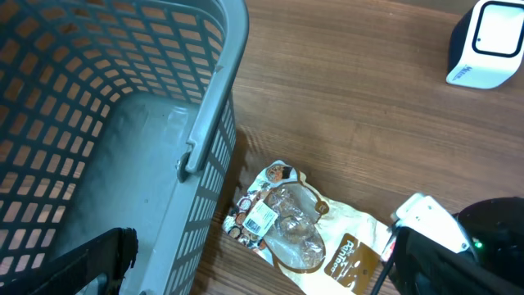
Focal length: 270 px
<question>How wide should I open the fingers to get around the label seen at (260, 218)?</question>
<answer>4.0 cm</answer>
<question>Find the depth of the snack pouch.</question>
<answer>40.2 cm</answer>
